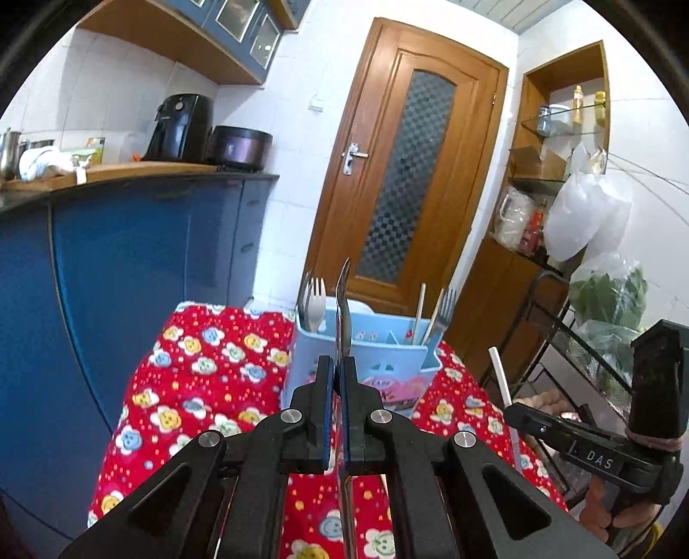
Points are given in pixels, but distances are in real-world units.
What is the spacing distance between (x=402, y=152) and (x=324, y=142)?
0.423 metres

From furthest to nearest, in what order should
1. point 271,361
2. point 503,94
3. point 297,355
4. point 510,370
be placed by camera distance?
point 503,94
point 510,370
point 271,361
point 297,355

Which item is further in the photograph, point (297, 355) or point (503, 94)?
point (503, 94)

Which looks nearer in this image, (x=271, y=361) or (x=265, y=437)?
(x=265, y=437)

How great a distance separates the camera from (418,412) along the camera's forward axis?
1.226 feet

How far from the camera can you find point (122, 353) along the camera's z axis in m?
0.495

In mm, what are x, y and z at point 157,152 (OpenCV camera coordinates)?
(-660, -518, 694)

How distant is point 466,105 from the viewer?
1095 millimetres

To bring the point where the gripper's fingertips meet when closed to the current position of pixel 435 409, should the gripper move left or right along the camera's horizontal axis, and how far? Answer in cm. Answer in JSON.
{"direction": "right", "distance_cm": 15.6}

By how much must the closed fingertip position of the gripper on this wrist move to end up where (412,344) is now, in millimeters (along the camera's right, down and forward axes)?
(102, 35, 228)

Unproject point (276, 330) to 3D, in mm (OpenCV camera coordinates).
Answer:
(-114, 64, 474)

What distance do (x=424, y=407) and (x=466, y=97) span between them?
5.208ft

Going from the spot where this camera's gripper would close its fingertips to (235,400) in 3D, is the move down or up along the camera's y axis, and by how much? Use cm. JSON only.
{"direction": "down", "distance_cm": 10.5}

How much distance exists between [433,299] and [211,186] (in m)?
1.357

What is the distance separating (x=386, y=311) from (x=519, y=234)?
90.6 centimetres

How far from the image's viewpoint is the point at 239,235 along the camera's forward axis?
1150 millimetres

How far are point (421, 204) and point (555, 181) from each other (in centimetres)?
75.7

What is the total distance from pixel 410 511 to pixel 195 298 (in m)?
0.996

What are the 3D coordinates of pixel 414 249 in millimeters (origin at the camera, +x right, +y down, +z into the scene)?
(433, -259, 1470)

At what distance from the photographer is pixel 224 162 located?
1.029 meters

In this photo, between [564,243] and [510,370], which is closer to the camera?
[564,243]

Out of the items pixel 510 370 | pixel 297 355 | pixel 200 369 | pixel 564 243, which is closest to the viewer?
pixel 297 355

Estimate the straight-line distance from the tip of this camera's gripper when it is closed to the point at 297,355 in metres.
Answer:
0.149

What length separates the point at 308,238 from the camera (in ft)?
4.911

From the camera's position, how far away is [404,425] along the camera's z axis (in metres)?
0.073

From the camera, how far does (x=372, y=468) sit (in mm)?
67

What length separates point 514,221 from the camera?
42.16 inches
